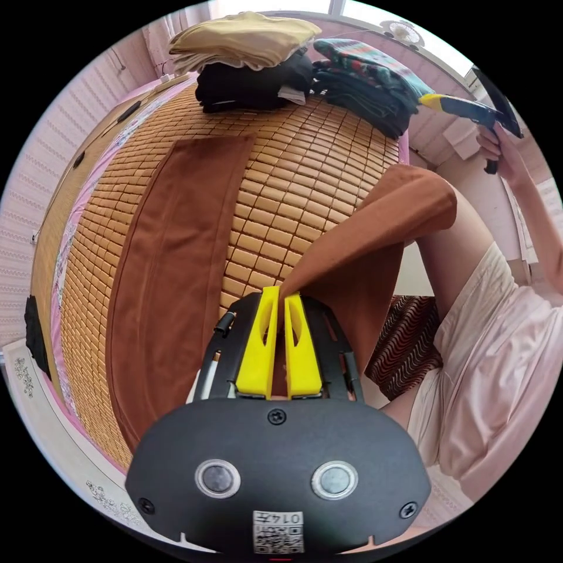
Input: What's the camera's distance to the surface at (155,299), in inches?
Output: 10.4
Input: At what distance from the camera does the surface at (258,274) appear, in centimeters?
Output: 26.7
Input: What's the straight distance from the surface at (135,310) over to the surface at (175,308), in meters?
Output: 0.113
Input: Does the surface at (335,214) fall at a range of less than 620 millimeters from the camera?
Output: yes
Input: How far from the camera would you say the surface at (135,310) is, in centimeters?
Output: 26.2
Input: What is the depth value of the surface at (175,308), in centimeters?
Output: 26.3
